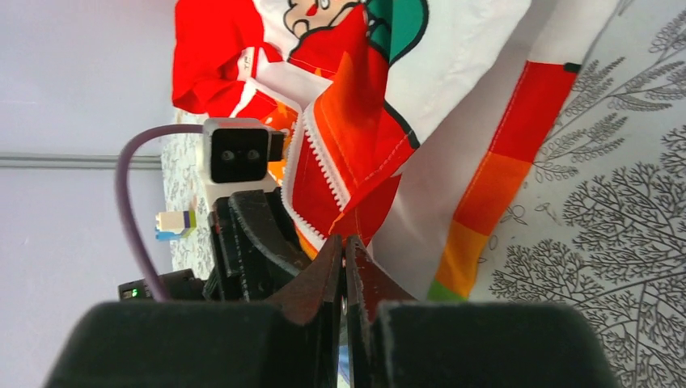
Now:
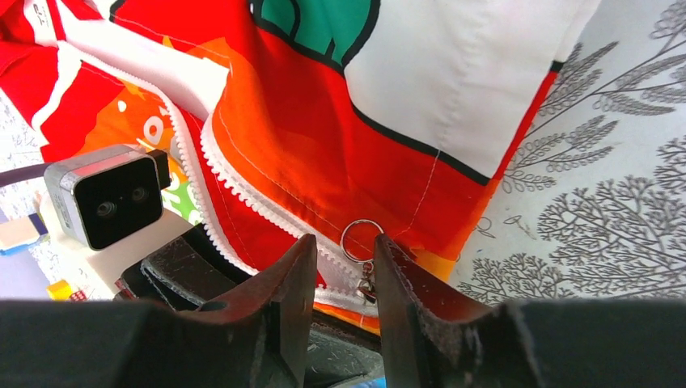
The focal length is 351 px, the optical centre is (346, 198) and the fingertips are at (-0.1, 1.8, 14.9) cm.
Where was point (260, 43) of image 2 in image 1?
[366, 58]
